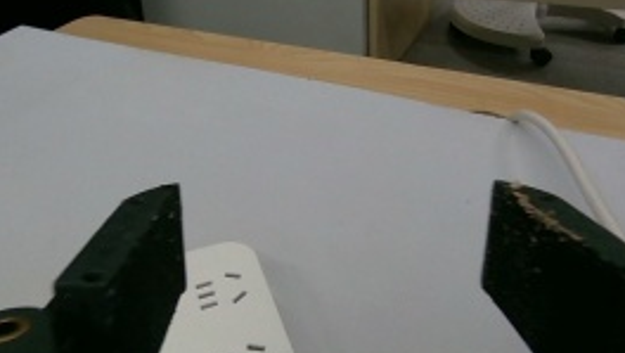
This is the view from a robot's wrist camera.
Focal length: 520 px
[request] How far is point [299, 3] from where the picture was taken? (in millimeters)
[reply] 1469mm
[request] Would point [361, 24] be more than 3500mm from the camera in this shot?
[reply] no
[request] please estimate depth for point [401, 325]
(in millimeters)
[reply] 252mm
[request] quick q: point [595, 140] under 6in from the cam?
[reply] no
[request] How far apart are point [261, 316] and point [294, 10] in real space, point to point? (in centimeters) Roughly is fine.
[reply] 137cm
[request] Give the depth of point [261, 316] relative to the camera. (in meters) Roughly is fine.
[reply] 0.22m
